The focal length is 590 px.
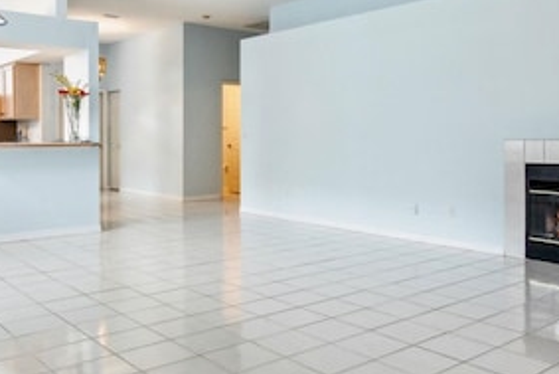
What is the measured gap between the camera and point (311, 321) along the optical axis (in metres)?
3.60

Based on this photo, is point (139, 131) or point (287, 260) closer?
point (287, 260)

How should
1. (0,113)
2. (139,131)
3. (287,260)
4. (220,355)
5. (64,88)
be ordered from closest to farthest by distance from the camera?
(220,355) < (287,260) < (64,88) < (0,113) < (139,131)

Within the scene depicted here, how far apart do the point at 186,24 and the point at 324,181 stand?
13.8 feet

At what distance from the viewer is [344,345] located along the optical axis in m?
3.19

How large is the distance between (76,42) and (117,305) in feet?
12.7

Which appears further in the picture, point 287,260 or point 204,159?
point 204,159

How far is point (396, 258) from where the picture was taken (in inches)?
213

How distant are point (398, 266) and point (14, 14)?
475 centimetres

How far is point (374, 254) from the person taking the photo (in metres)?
5.63

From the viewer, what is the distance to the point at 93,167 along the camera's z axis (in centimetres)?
699

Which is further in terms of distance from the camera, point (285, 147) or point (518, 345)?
point (285, 147)

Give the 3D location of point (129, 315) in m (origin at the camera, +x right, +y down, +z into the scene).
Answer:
(-0.93, 0.79, 3.77)

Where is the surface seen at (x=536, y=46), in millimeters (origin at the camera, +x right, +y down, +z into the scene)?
(2274, -1246, 5014)

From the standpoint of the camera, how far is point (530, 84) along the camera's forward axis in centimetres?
510

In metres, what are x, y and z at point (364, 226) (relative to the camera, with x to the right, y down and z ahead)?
(1.01, 0.45, 6.89)

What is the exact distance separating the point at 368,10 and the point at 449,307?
446 centimetres

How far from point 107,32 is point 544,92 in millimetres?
8069

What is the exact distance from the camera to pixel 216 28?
10.3 metres

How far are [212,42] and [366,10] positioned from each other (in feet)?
12.4

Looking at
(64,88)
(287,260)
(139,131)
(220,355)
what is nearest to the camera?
(220,355)

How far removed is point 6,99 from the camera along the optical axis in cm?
868

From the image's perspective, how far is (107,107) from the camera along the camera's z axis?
12058mm
